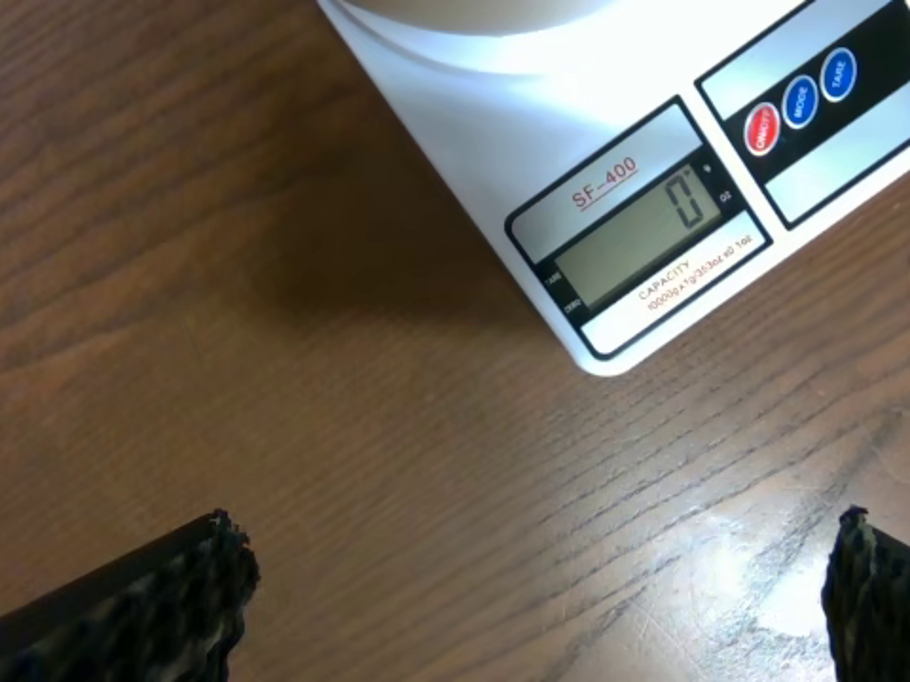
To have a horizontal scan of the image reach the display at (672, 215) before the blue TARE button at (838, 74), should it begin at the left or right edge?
left
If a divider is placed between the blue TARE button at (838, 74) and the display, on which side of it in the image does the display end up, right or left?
left
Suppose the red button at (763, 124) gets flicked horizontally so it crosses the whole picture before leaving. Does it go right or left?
left
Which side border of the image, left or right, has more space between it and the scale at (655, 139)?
left
